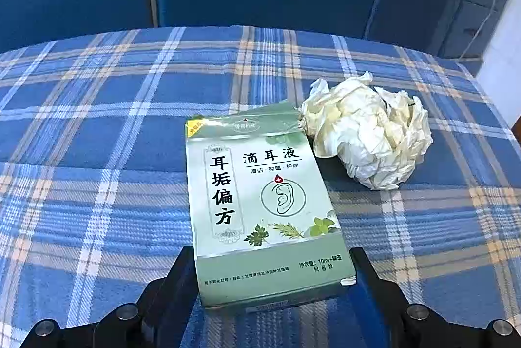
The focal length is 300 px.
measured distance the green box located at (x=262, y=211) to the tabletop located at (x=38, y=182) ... 5.5 in.
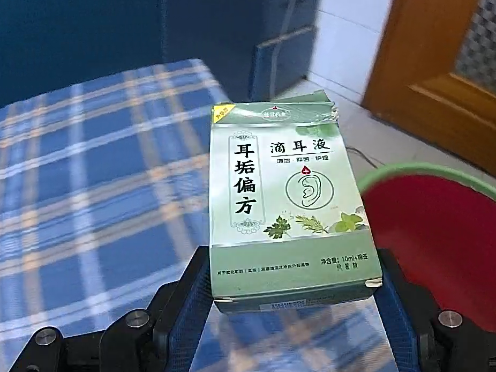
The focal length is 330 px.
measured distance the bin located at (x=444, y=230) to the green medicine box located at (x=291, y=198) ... 13.1 in.
